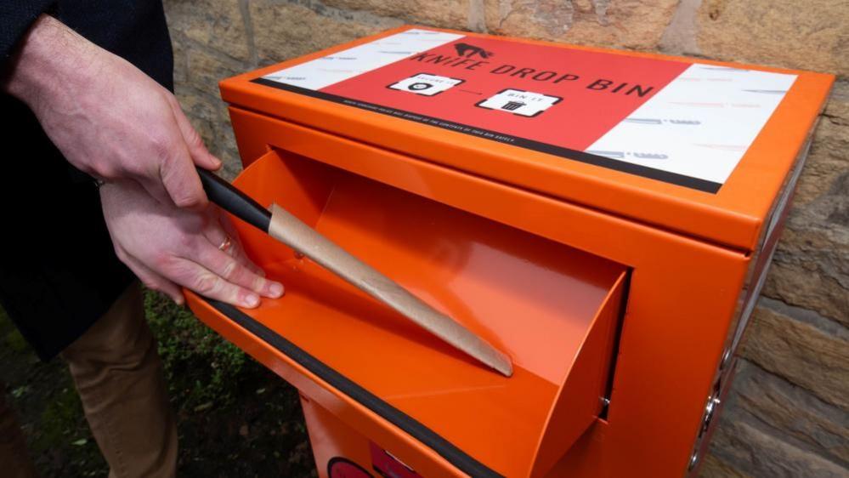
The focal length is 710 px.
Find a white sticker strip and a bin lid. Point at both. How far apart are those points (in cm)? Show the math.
White sticker strip: at (697, 122), depth: about 65.1 cm
Bin lid: at (565, 120), depth: about 68.4 cm
Difference in the image plane: about 11.4 cm
Depth difference = 68.4 - 65.1 = 3.3 cm
Distance = sqrt(difference in the image plane^2 + depth difference^2) = sqrt(11.4^2 + 3.3^2) = 11.9 cm
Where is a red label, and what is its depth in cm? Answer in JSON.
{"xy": [520, 83], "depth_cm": 78.8}
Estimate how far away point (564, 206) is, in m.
0.599
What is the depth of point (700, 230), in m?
0.539
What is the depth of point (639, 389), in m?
0.624
